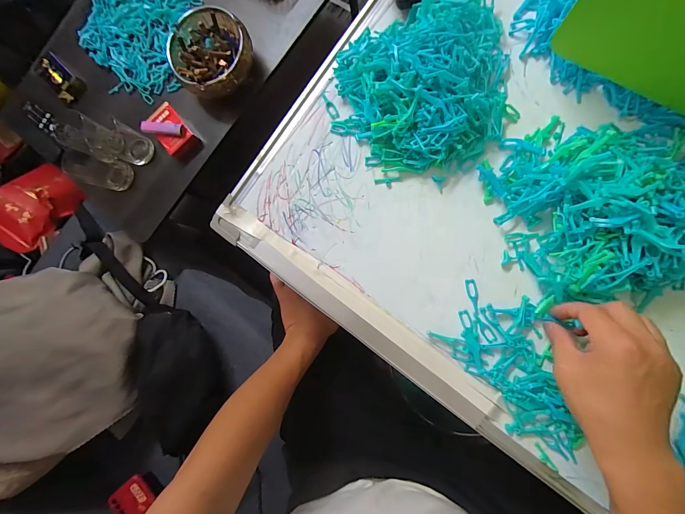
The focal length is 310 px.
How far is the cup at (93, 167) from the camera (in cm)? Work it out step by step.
Opposite edges: (60, 162), (133, 180)
Physical size ≈ 13.8 cm
Size in pixels = sqrt((133 - 60)^2 + (180 - 162)^2) = 75 px
Distance from the camera = focal length * physical size / size in pixels = 310 * 13.8 / 75 = 57.0 cm
